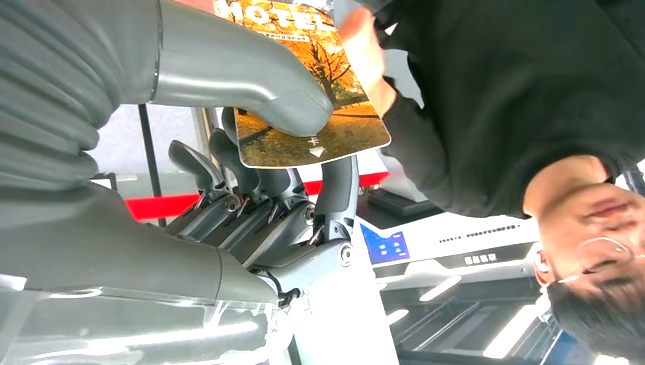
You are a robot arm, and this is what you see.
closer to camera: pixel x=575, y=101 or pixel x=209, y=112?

Pixel x=575, y=101 is closest.

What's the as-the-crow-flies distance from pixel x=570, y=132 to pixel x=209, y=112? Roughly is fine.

That's roughly 76 centimetres.

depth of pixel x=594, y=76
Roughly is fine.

Looks like 51 centimetres.

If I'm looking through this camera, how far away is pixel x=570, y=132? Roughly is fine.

Somewhere near 51 centimetres.

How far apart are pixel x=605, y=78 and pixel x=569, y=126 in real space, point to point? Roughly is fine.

They're about 9 centimetres apart.

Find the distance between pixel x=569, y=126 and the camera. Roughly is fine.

51 centimetres from the camera.

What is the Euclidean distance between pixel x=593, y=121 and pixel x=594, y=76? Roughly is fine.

Somewhere around 7 centimetres.

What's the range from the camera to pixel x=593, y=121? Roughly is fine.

Looks like 51 centimetres.

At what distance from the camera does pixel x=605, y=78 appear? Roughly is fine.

Roughly 50 centimetres.

